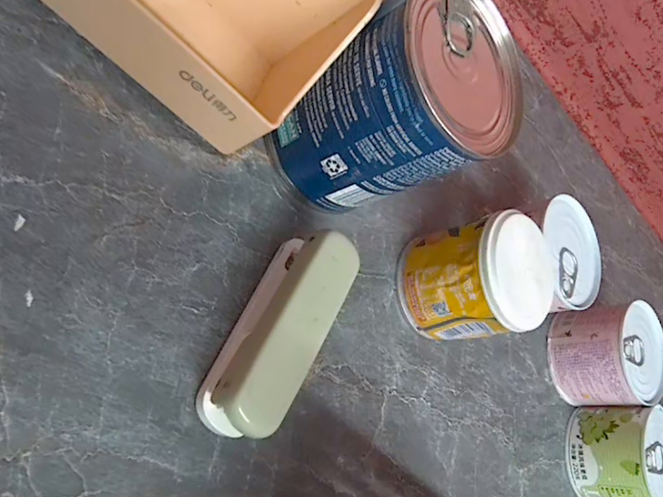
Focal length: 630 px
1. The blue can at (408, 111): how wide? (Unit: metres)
It's about 0.073 m across.
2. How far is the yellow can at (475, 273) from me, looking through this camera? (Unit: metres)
It's roughly 0.352 m from the lens.
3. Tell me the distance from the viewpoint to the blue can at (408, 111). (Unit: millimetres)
Maybe 274 mm.
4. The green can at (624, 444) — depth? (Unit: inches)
About 18.4 in.
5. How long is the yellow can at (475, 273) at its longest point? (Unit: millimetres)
Looks like 91 mm.
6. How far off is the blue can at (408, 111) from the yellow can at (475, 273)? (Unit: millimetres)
roughly 113 mm
